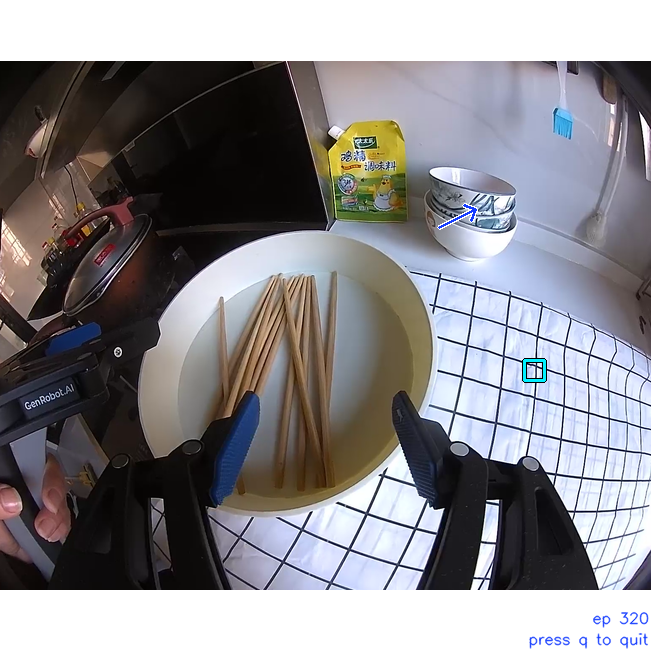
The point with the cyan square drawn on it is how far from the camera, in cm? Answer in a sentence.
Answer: From where the picture was taken, the point with the cyan square drawn on it is about 22.0 cm away.
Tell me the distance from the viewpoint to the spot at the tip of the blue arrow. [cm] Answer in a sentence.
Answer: Looking through the camera, the spot at the tip of the blue arrow is about 23.7 cm away.
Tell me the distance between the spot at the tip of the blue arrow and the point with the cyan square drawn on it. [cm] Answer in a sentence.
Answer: The vector from the spot at the tip of the blue arrow to the point with the cyan square drawn on it has a length of 19.5 cm.
